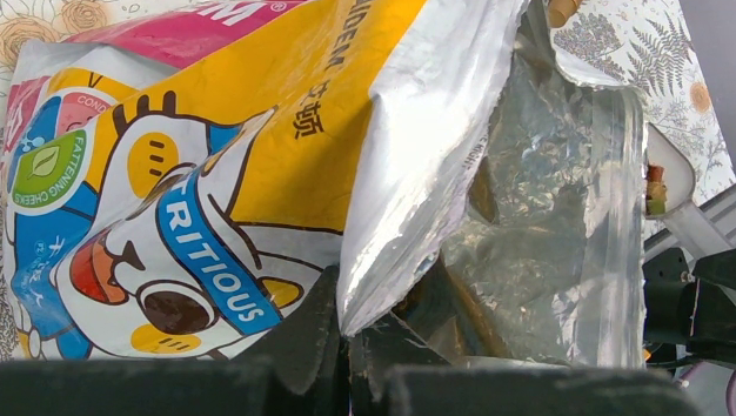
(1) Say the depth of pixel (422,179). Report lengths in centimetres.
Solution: About 10.7 centimeters.
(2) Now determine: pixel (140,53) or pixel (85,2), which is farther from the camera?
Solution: Pixel (85,2).
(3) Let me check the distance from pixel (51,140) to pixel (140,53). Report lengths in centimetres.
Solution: About 5.7 centimeters.
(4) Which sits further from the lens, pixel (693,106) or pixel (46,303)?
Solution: Pixel (693,106).
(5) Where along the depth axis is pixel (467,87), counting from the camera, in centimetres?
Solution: About 11.7 centimeters.
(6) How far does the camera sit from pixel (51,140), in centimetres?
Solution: About 22.5 centimeters.
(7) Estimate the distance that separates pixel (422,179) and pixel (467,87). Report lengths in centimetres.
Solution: About 2.7 centimeters.
